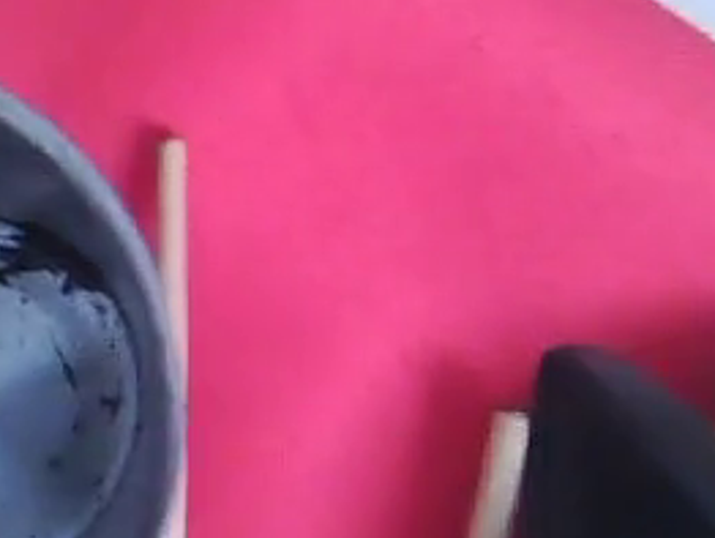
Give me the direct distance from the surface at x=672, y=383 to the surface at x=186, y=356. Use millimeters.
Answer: roughly 72 mm
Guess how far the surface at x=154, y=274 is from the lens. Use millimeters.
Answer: About 136 mm.
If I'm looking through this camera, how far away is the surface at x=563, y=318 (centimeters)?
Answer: I'd estimate 21 cm.
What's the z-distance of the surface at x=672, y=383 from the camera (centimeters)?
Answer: About 21 cm from the camera.
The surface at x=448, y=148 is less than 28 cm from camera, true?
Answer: Yep.
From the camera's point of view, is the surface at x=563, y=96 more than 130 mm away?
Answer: Yep.
